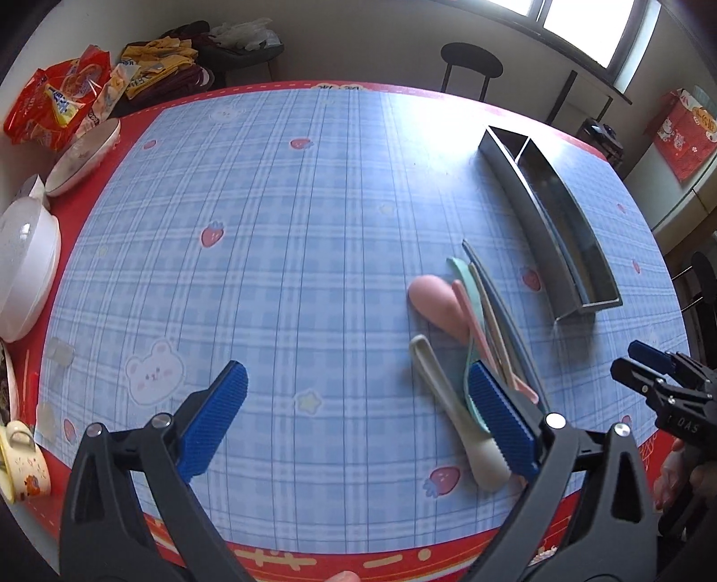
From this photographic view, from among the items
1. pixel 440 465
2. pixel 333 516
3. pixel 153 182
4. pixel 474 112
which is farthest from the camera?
pixel 474 112

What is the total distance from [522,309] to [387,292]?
0.445 feet

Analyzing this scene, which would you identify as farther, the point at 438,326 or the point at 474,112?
the point at 474,112

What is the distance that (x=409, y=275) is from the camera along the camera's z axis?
23.9cm

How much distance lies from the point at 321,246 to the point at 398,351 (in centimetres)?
11.4

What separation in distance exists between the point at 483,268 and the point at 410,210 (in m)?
0.094

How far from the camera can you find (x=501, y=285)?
244 millimetres

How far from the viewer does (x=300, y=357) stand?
0.200 meters

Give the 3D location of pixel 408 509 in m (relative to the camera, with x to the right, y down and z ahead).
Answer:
(0.038, 0.164, 0.154)

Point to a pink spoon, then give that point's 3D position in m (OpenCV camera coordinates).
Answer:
(437,305), at (0.062, 0.013, 0.212)

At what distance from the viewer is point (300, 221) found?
0.837 feet

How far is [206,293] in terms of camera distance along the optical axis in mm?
214

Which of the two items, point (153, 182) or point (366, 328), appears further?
point (153, 182)

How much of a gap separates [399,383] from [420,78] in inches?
49.61

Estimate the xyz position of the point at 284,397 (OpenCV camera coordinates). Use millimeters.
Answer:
(-54, 80, 186)

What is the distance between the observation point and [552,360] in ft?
0.699

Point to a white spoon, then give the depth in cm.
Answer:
(453, 412), 18.3 cm

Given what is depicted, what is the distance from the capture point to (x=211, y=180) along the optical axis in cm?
27.4

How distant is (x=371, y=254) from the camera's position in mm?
245
